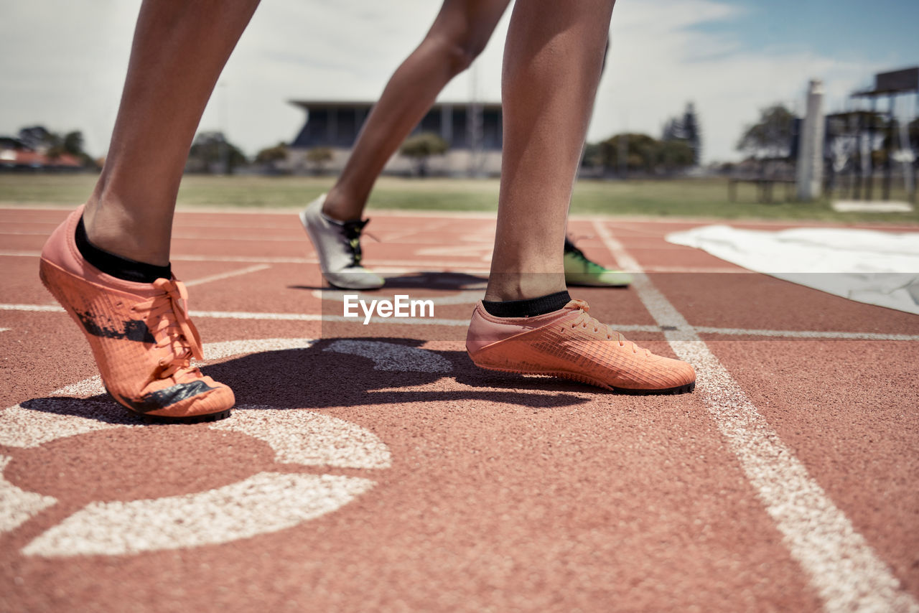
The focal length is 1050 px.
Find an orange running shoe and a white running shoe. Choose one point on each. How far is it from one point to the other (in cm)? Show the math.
Orange running shoe: pixel (573, 352), depth: about 123.6 cm
White running shoe: pixel (338, 248), depth: about 197.5 cm
Gap across the image: about 39.5 cm
Depth gap = 197.5 - 123.6 = 73.9 cm
Straight-line distance = sqrt(gap across the image^2 + depth gap^2) = sqrt(39.5^2 + 73.9^2) = 83.8 cm
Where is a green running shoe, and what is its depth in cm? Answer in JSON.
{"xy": [590, 271], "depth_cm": 211.0}
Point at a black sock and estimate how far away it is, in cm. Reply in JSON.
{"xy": [118, 261], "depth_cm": 109.7}
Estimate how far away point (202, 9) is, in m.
1.064
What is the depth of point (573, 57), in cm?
119.4
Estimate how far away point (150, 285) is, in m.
1.109
